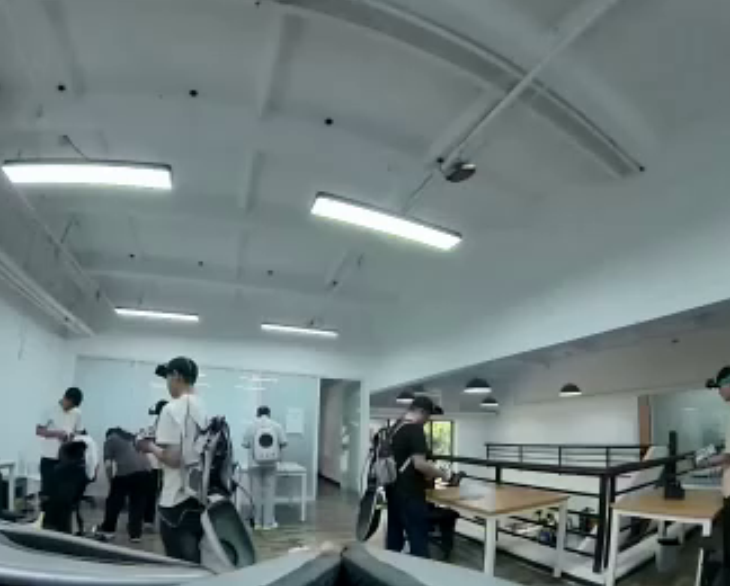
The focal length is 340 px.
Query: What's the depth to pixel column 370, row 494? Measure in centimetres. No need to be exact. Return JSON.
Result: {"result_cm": 234}
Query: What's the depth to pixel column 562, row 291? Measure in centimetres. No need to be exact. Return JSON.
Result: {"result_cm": 300}
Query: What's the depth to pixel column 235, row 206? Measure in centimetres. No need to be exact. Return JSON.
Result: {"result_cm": 362}
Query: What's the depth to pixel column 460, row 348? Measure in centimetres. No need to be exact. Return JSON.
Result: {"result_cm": 418}
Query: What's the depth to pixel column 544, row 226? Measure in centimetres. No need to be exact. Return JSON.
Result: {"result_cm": 332}
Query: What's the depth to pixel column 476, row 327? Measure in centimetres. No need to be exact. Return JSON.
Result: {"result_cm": 398}
